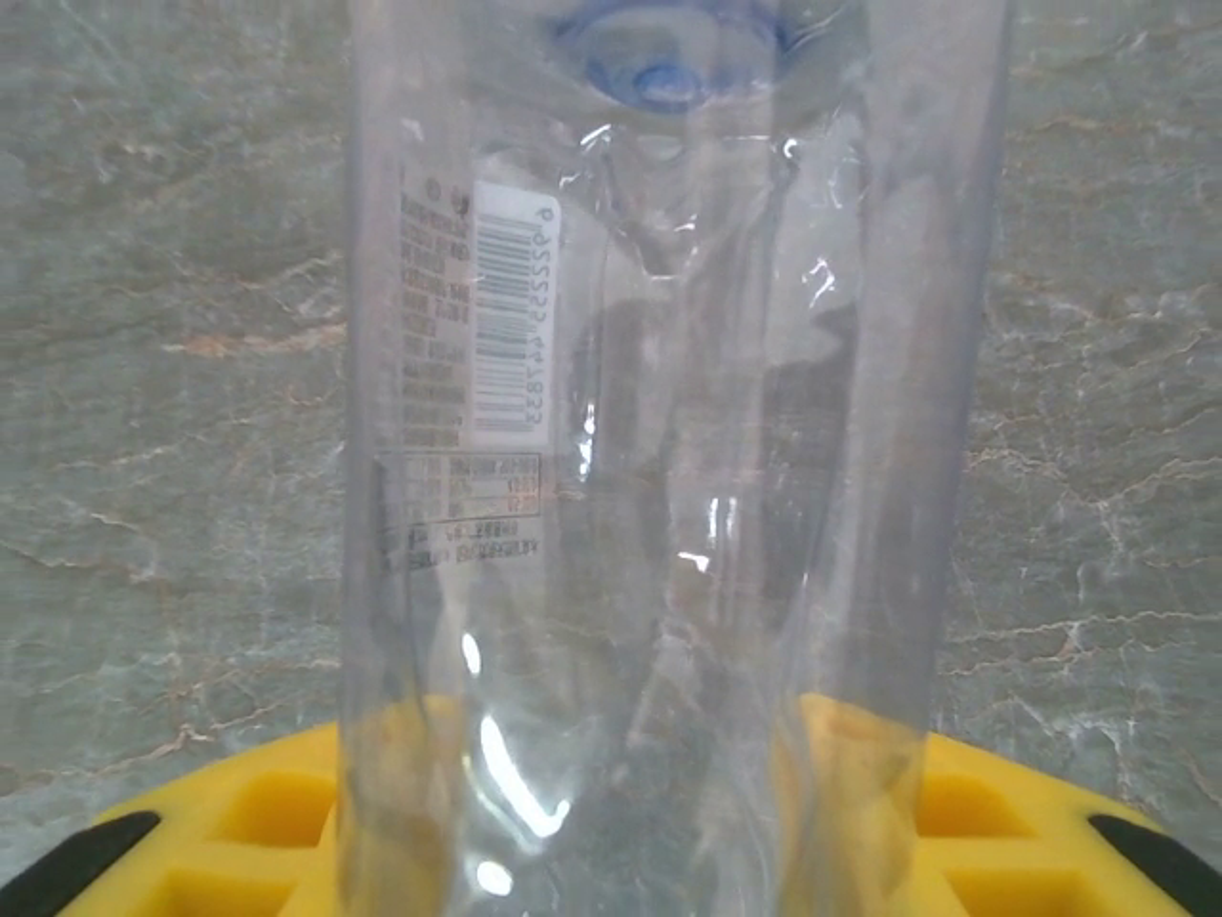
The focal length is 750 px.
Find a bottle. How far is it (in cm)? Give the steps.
Location: (673, 237)
Edge pixels: (348, 453), (957, 462)
Size in the image = √((957 - 348)² + (462 - 453)²) = 609 px
Physical size ≈ 23.8 cm
Distance from the camera = focal length · physical size / size in the image = 750 · 23.8 / 609 = 29.3 cm
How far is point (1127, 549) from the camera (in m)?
0.250
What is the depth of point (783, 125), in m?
0.334
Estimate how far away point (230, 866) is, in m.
0.058
